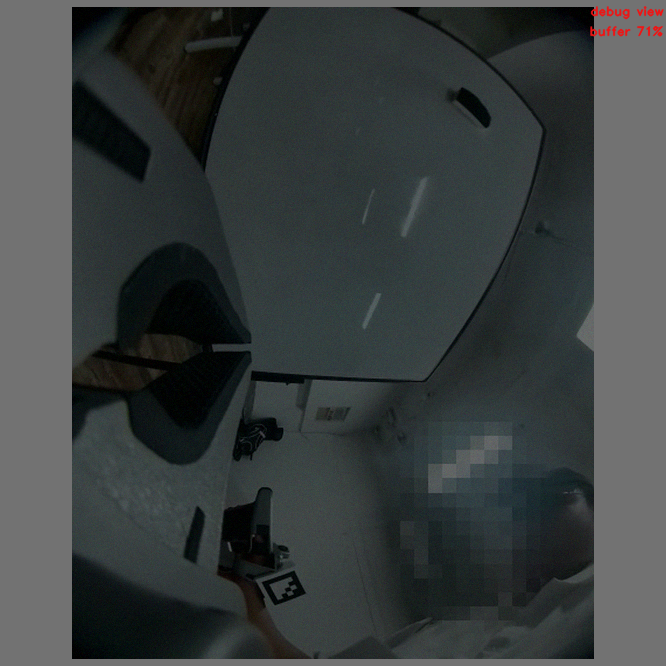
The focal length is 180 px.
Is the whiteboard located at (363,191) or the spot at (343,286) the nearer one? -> The whiteboard located at (363,191).
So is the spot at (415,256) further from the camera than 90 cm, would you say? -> No.
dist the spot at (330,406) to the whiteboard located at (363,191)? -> 297.1 cm.
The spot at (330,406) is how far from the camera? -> 286.9 cm.
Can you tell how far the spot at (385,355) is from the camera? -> 68.3 cm.
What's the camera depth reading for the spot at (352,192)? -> 36.7 cm.
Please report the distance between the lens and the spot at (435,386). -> 226.2 cm.
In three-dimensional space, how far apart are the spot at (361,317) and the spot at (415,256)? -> 25.3 cm.
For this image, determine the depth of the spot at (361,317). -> 56.9 cm.
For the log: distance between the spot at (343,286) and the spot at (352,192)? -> 24.9 cm.
